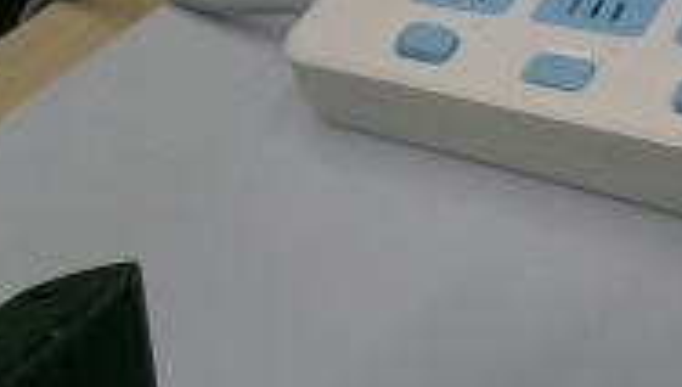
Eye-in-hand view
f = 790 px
Tell me whether the spot at pixel (490, 136) is closer to the camera than the spot at pixel (155, 279). Return JSON.
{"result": true}

Who is nearer to the camera, the spot at pixel (56, 213) or the spot at pixel (643, 381)? Return JSON.
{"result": "spot at pixel (643, 381)"}

If I drew a straight line from the spot at pixel (636, 63) to the spot at pixel (56, 213), how long would it be, in centimetres? Return JSON.
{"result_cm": 20.0}

Which is the more faraway one, the spot at pixel (680, 52) or the spot at pixel (454, 158)? Return JSON.
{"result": "spot at pixel (454, 158)"}

Length of the straight line joining the spot at pixel (680, 52) and the spot at pixel (155, 279), in centimetres? Return JSON.
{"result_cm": 16.7}

Range to the strip near (603, 63), in centimetres? Return JSON.
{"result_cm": 20.5}

